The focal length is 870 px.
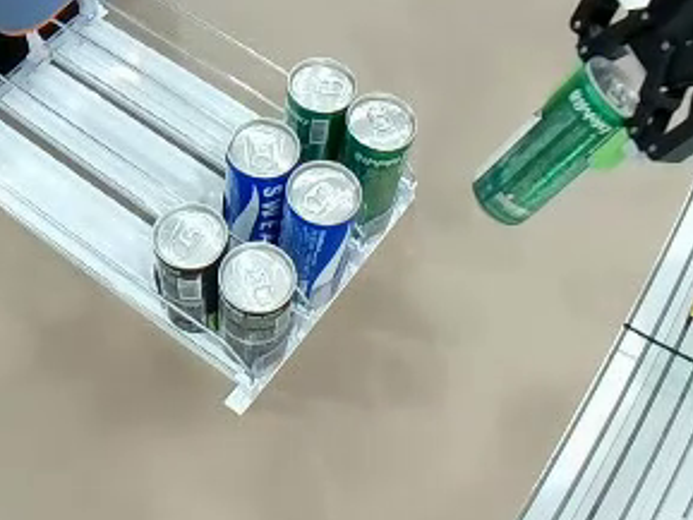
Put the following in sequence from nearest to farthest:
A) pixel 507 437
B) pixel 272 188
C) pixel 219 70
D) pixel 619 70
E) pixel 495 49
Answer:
pixel 619 70 → pixel 272 188 → pixel 507 437 → pixel 219 70 → pixel 495 49

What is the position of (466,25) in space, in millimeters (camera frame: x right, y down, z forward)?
(126, -243, 870)

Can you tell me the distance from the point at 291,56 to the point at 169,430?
1.256 ft

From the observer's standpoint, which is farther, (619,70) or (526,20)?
(526,20)

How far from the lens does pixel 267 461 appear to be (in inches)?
25.16

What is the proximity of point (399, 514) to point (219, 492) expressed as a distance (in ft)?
0.448

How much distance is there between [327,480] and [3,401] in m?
0.258

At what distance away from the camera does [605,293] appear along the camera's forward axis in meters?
0.746

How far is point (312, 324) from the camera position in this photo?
27.31 inches

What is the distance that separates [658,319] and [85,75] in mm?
634

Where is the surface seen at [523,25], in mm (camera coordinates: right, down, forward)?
(190, -248, 882)

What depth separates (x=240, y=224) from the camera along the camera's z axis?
2.106 feet

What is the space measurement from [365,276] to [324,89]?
17.0 centimetres

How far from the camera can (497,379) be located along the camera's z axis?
695 millimetres

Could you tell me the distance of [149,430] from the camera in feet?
2.087

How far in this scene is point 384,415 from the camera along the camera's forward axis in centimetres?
66.8

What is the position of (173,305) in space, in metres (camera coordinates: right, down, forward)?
(-0.129, 0.034, 0.640)

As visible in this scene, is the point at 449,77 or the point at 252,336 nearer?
the point at 252,336

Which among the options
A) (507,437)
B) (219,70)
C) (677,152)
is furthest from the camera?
(219,70)

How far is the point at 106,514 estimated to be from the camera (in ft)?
1.975

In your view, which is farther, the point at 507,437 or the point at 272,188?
the point at 507,437

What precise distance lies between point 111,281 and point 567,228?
0.403 metres

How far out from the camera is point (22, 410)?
628 millimetres
